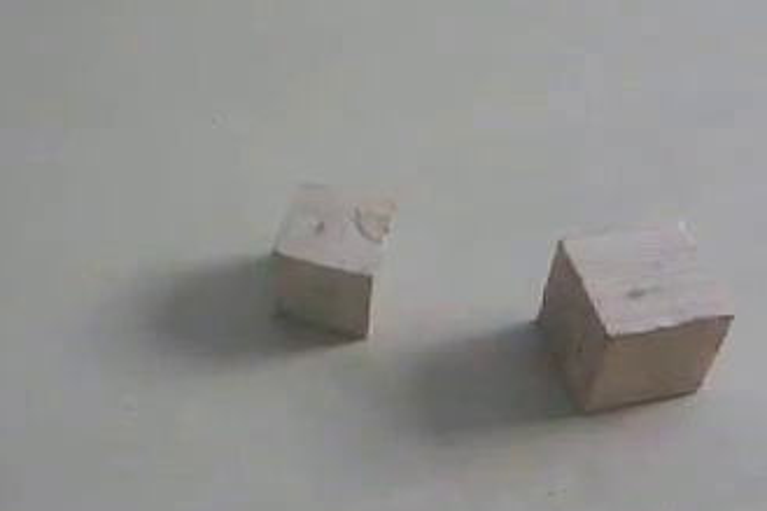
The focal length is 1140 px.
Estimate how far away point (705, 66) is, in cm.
57.2
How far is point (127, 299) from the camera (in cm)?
46.0
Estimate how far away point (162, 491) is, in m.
0.408
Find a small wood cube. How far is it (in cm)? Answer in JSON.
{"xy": [635, 318], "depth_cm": 40.5}
